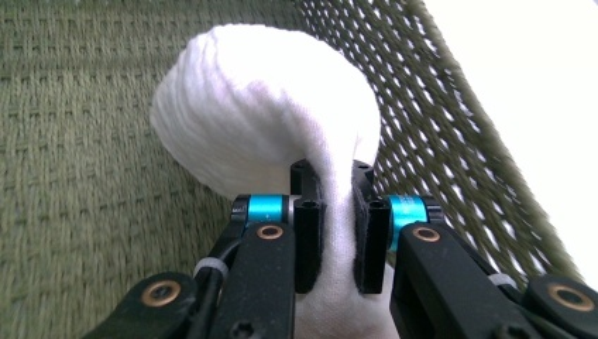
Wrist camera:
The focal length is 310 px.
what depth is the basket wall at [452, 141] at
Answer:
163 millimetres.
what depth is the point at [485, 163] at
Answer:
147 millimetres.
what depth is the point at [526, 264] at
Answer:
136 millimetres.
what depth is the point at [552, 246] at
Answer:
127 millimetres.
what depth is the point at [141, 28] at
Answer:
248 millimetres.
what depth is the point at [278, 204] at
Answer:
85 millimetres.
